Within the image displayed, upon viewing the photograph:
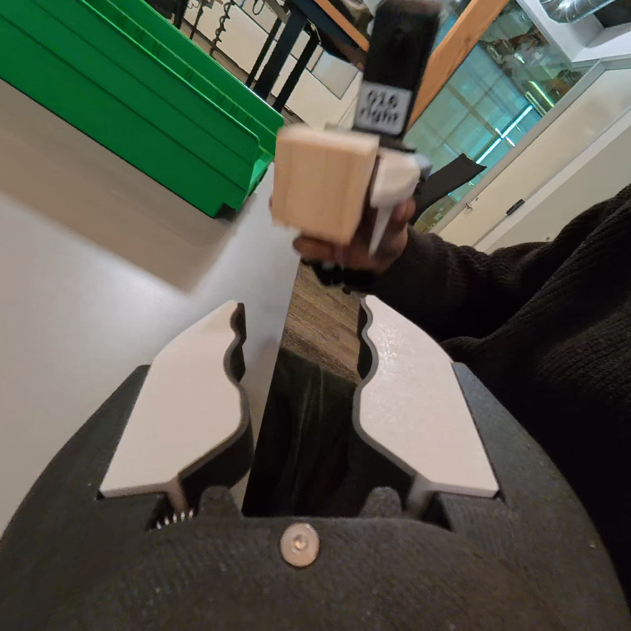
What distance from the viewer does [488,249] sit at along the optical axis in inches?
113.21

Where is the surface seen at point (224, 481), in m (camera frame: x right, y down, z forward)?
(-0.020, 0.037, 0.071)

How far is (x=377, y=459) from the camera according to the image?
0.068 m

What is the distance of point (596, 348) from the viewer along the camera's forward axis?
8.97 inches

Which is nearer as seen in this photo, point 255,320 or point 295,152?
point 295,152

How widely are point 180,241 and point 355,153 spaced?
222mm

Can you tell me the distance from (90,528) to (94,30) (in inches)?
14.61

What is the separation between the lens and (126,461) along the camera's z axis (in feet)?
0.211

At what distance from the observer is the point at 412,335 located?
0.335ft

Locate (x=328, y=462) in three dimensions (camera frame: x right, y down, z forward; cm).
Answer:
(1.2, 14.6, 31.6)

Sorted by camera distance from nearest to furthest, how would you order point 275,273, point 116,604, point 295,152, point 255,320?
point 116,604, point 295,152, point 255,320, point 275,273

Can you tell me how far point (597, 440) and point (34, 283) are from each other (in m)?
0.349

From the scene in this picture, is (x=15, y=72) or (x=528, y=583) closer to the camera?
(x=528, y=583)

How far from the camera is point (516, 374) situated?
0.269 m

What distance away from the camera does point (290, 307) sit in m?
1.744

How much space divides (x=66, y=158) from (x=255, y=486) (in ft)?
1.072

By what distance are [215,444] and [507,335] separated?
29.8cm

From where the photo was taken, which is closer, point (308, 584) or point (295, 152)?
point (308, 584)

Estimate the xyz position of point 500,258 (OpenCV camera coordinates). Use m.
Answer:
(0.219, -0.067, 0.394)

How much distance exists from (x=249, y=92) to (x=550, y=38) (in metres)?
4.500

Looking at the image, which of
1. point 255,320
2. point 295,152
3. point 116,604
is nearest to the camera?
point 116,604

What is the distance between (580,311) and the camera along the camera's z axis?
0.261m

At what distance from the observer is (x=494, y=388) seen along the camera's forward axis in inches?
10.95
